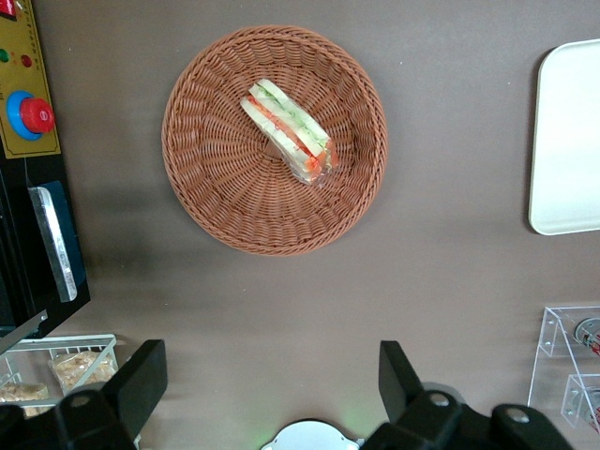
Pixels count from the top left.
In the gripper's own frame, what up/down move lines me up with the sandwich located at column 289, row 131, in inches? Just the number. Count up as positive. 4.8
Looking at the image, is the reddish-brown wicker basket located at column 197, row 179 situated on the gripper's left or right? left
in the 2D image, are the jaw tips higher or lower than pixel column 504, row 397 higher
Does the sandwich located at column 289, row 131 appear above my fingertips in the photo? yes
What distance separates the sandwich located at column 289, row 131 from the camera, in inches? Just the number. 16.5
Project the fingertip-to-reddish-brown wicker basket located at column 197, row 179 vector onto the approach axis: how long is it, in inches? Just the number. 14.5
